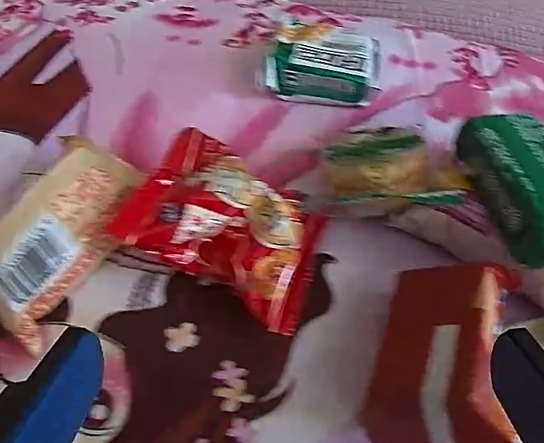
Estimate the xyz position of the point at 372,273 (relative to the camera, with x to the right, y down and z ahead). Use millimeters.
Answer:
(44, 24, 209)

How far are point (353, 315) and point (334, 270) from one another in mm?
23

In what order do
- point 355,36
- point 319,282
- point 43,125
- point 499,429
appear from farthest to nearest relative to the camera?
point 355,36
point 43,125
point 319,282
point 499,429

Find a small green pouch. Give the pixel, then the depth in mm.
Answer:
(323, 68), 255 mm

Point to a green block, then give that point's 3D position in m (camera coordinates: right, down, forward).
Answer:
(537, 193), at (0.104, -0.010, 0.166)

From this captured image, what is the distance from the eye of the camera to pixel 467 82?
28.4 centimetres

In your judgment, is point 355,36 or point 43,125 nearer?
point 43,125

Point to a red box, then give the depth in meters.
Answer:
[440,364], 0.148 meters

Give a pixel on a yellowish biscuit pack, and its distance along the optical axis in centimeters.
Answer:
(382, 162), 20.2 centimeters

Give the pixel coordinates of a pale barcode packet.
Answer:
(56, 239)

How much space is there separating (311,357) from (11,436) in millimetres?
136

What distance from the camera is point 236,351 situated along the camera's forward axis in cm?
19.0

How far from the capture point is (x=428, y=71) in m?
0.289

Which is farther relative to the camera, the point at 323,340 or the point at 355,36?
the point at 355,36

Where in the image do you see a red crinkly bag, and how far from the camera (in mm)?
(234, 231), 187 mm

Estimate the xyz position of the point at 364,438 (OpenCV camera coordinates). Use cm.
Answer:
(3.5, 8.4, 16.8)

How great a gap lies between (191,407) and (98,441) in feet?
0.135

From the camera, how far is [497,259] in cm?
18.8

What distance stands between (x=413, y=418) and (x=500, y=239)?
0.276 ft

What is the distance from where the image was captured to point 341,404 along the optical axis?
17.6 centimetres

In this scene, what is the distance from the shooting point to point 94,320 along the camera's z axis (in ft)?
0.648

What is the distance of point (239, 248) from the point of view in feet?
0.614

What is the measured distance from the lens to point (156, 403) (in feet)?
0.580
